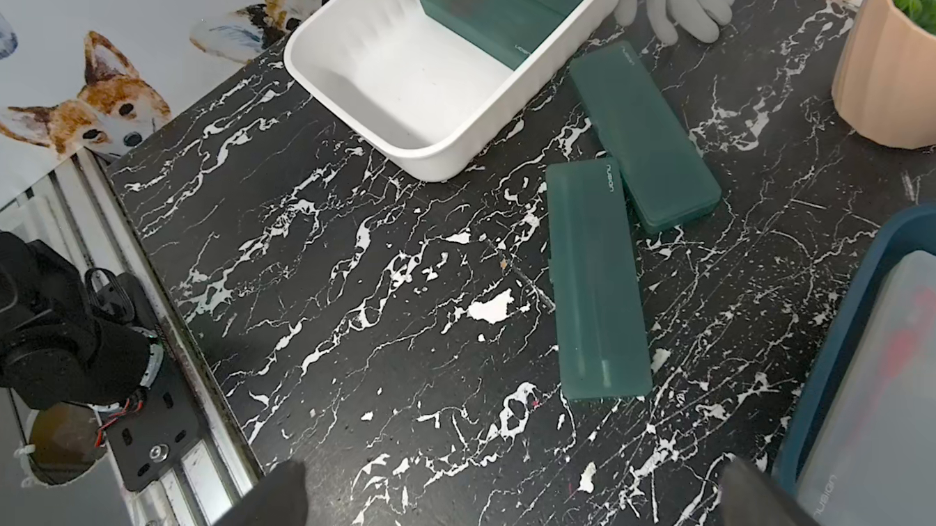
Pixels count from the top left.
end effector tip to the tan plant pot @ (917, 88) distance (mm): 428
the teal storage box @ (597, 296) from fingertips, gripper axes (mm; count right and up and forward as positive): +64, -136, +250
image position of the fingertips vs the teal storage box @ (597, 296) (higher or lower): lower
